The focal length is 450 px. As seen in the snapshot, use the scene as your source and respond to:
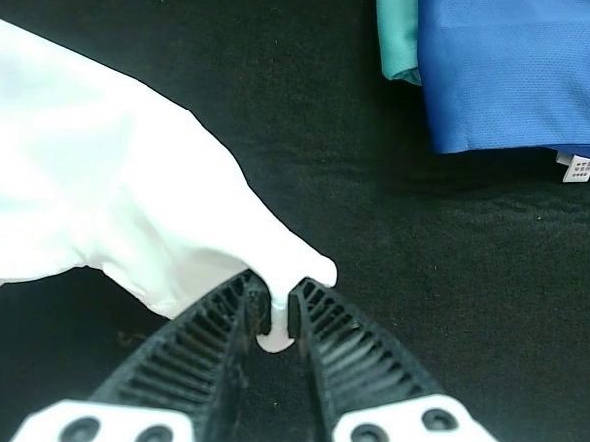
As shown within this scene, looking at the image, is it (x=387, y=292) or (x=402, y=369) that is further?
(x=387, y=292)

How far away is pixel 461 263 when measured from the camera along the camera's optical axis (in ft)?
0.82

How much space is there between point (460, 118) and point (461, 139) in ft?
0.03

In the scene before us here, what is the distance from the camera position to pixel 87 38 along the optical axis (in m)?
0.24

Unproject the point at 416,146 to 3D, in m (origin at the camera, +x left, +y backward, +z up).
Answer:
(-0.068, -0.255, 0.042)

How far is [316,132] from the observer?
249 millimetres

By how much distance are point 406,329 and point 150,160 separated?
0.525ft

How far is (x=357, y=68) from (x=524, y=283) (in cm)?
15.3

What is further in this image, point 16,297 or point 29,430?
point 16,297

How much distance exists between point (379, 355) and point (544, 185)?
0.22 m

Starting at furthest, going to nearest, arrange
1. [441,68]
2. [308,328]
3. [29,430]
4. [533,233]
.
1. [533,233]
2. [441,68]
3. [308,328]
4. [29,430]

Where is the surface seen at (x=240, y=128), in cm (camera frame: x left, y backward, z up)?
(2.9, -24.4, 5.0)

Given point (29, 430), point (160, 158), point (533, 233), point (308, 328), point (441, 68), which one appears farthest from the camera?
point (533, 233)

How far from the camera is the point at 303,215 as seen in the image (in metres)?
0.24

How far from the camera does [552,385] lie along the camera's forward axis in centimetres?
25.0

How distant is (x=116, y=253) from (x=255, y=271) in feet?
0.20

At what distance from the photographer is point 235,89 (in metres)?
0.25

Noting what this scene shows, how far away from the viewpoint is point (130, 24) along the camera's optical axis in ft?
0.79

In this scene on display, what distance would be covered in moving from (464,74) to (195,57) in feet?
0.46

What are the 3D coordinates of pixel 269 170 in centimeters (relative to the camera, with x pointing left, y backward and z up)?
(1.4, -24.3, 2.7)

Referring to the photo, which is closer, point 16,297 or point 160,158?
point 160,158

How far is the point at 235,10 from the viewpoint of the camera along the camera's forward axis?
25.1 cm

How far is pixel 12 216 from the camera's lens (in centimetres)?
17.0
